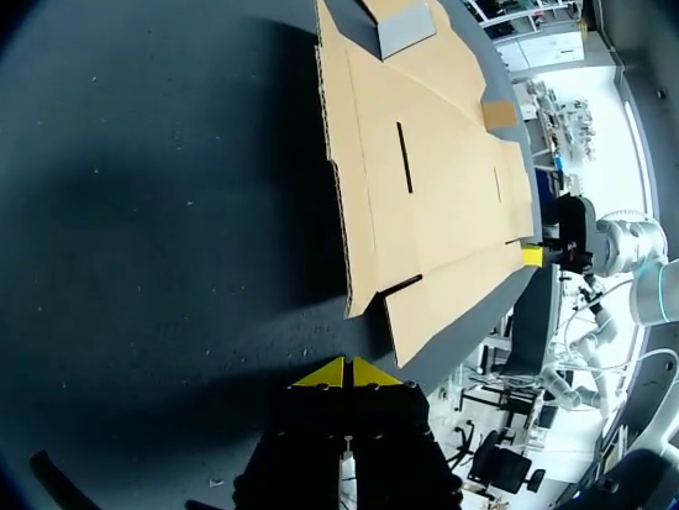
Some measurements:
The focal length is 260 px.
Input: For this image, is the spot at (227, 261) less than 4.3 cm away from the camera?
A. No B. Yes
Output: A.
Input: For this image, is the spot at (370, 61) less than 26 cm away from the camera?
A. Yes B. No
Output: A.
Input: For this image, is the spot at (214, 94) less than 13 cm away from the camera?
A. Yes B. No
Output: A.
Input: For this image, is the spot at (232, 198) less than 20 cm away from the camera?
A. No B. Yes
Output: B.
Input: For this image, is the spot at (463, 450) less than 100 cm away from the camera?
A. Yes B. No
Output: B.
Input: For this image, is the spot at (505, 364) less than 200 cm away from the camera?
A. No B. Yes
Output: B.
